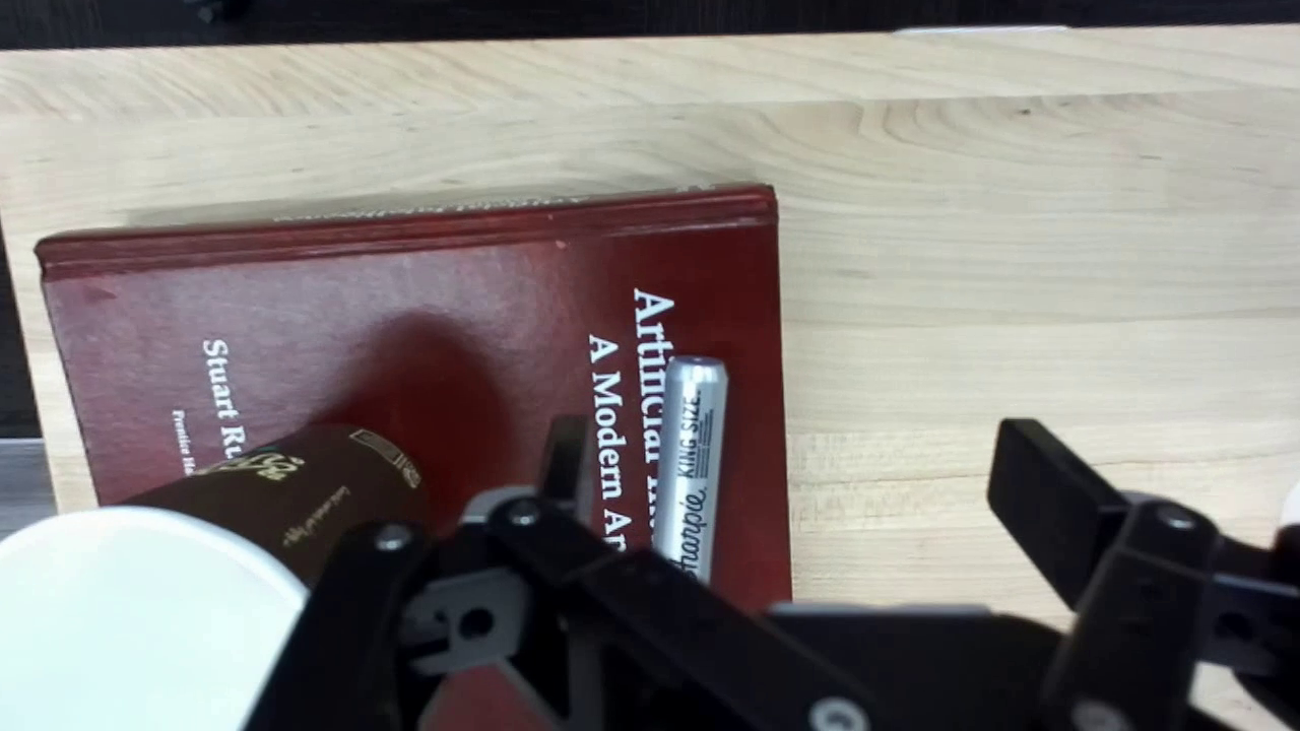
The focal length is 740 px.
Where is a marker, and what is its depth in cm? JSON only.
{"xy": [695, 468], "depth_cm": 24.1}
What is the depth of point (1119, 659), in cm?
7.7
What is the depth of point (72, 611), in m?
0.151
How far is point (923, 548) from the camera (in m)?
0.311
